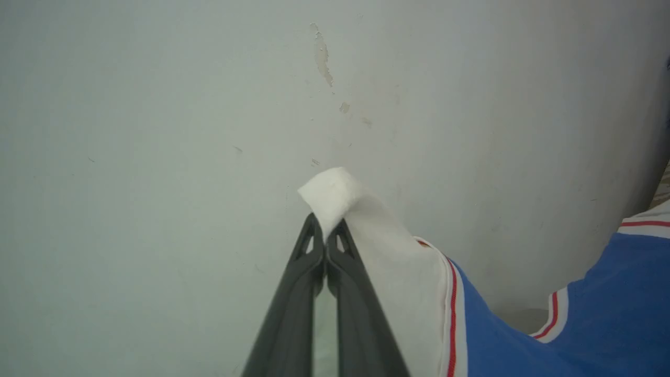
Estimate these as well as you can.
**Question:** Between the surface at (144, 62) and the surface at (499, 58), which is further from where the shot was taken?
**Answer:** the surface at (499, 58)

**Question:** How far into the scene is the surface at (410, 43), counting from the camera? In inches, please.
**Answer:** 16.6 inches

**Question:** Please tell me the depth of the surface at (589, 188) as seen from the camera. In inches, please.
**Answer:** 23.7 inches

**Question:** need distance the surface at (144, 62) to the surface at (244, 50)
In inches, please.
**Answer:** 5.0 inches

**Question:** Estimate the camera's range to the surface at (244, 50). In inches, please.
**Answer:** 14.1 inches

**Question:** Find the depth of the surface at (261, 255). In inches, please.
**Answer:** 17.3 inches

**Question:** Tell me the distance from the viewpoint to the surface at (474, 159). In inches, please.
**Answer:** 20.2 inches

